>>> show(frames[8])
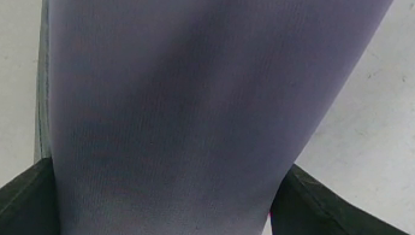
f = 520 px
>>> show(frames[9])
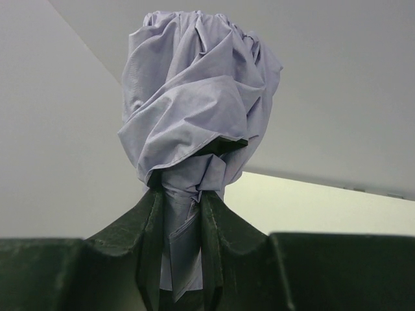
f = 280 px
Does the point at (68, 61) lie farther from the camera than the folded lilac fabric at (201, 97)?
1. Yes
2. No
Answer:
1
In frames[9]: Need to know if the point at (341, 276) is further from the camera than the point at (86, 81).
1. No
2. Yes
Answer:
1
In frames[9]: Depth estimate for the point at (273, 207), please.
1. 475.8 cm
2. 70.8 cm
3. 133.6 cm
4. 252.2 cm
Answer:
2
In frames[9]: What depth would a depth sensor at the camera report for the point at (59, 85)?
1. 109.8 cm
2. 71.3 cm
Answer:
2
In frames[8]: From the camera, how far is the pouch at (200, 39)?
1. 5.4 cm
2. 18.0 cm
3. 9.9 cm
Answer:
3
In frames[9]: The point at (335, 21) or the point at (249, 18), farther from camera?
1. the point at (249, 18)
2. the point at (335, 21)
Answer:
1
